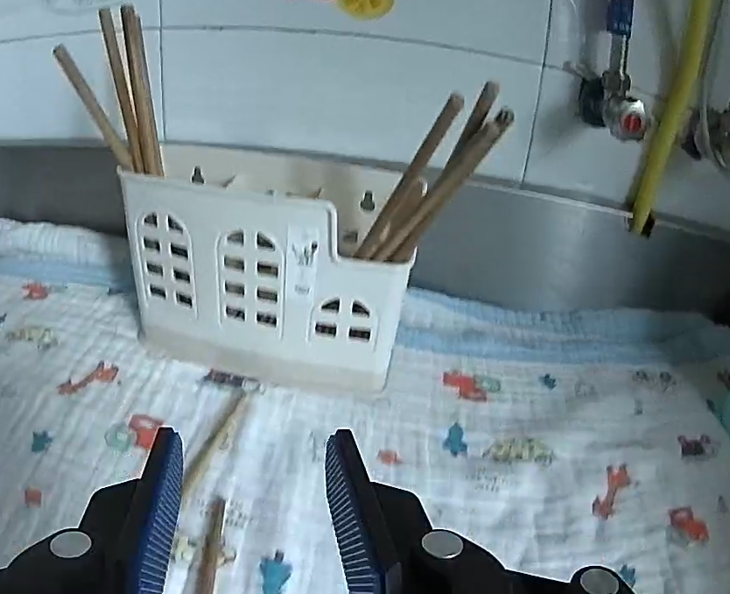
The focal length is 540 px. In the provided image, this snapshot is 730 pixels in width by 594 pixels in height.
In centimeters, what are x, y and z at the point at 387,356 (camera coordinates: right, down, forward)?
(1.5, 3.9, 36.2)

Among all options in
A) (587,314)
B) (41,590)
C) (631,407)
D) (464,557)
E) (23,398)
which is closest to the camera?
(41,590)

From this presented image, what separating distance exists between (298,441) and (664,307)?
40.1 centimetres

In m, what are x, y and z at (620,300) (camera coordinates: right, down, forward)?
(0.257, 0.003, 0.496)

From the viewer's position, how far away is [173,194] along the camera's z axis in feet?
1.01

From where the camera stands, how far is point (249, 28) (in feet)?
1.33

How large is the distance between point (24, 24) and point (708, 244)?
0.70 metres

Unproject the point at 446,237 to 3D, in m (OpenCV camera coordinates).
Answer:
(0.073, -0.052, 0.472)

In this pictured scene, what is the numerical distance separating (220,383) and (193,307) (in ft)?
0.18

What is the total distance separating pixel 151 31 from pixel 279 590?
1.442ft

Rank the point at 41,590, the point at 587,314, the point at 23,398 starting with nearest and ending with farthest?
the point at 41,590 → the point at 23,398 → the point at 587,314

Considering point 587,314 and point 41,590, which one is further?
point 587,314

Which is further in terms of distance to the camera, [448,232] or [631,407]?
[448,232]

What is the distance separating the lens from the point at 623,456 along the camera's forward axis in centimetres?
35.0

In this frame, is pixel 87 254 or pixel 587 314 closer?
pixel 87 254

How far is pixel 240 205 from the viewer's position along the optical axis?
30.4 centimetres

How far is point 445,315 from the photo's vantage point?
1.559ft

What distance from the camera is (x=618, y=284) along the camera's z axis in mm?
486

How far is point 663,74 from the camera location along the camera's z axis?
40.5cm

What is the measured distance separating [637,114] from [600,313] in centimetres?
20.6

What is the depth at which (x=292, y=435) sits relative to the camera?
33.3 cm

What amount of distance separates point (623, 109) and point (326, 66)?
9.58 inches

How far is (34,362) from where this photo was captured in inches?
13.61
